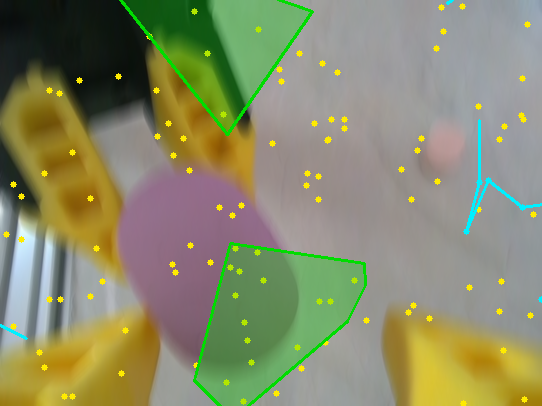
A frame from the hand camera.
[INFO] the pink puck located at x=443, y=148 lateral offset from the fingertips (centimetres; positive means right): 20
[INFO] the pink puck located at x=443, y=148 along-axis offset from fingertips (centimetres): 30
